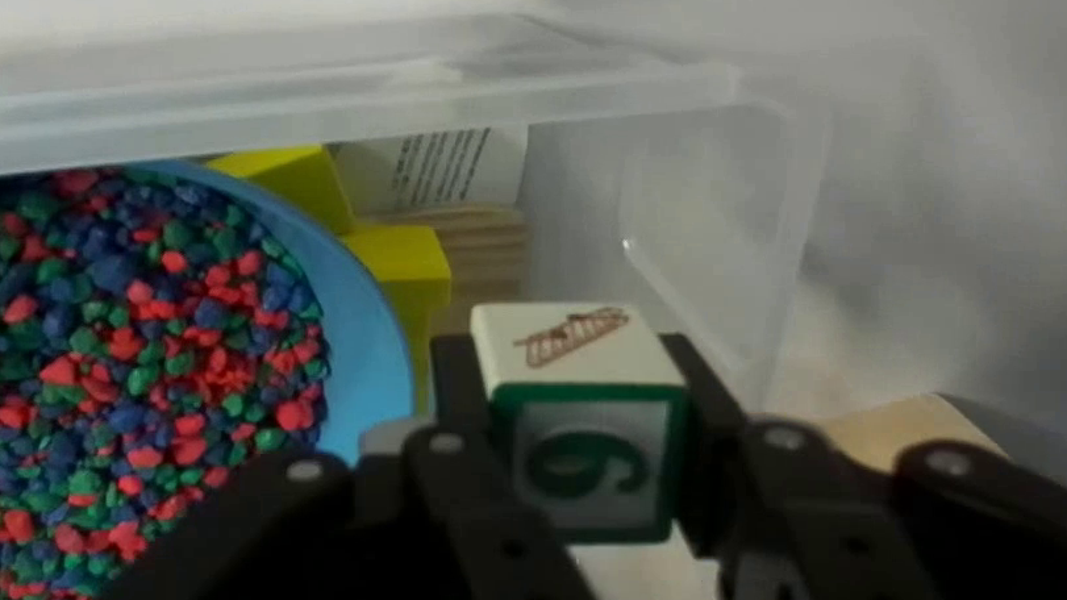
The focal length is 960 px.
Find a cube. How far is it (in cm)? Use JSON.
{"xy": [588, 395], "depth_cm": 13.9}
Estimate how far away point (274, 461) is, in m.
0.120
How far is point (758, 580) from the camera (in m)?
0.113
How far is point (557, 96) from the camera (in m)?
0.164
